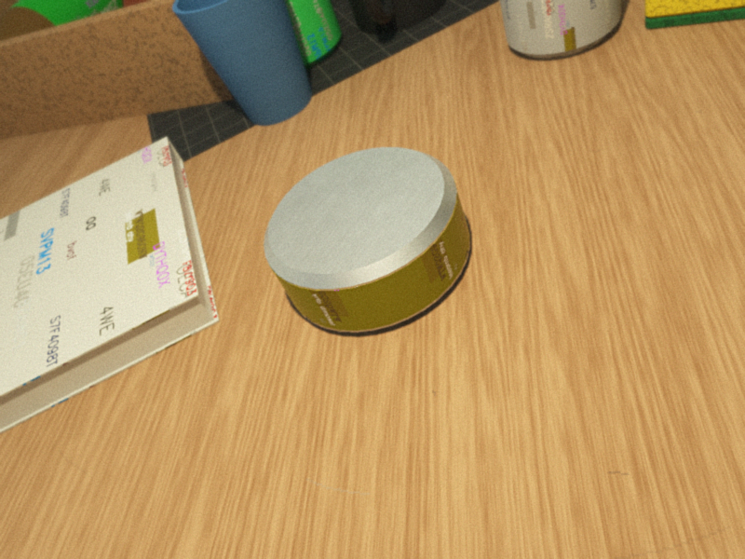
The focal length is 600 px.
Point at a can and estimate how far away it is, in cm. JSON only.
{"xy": [369, 238], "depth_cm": 22.9}
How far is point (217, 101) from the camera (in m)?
0.446
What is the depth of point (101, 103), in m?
0.478
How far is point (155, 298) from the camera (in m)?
0.273
